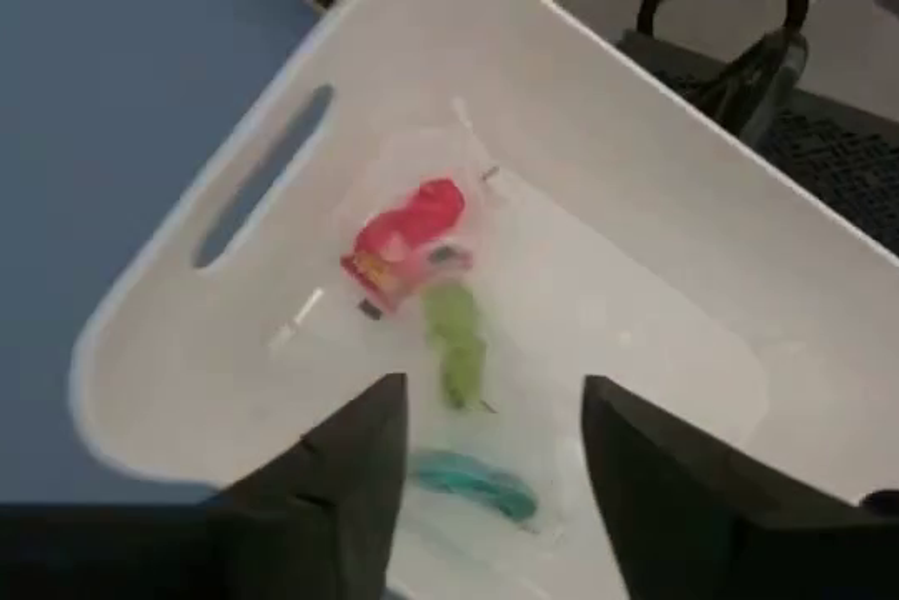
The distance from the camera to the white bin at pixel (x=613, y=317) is 20.6 centimetres.
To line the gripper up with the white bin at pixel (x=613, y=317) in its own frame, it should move 5.2 centimetres to the right and 2.2 centimetres down.
